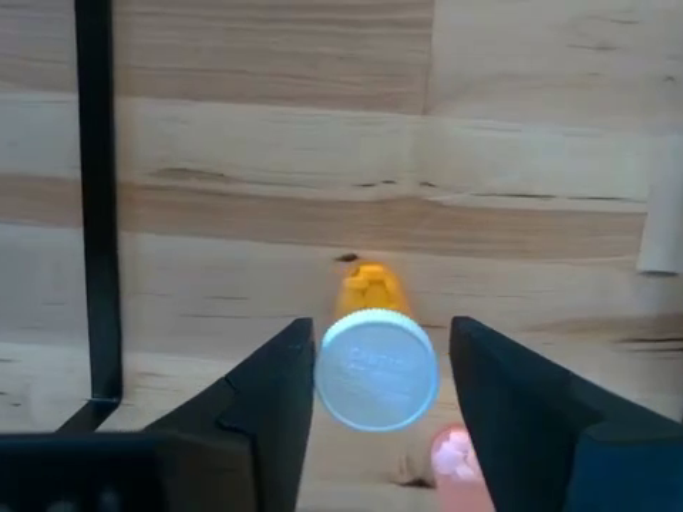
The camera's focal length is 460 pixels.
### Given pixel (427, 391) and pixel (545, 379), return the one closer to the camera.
pixel (545, 379)

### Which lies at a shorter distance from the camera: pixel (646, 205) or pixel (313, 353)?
pixel (313, 353)

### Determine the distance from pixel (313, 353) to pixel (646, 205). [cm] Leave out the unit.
12.3

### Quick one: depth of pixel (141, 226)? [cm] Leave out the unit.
15.7

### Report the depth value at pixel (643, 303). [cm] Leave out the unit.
15.4

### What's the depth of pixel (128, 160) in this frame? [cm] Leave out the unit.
15.2

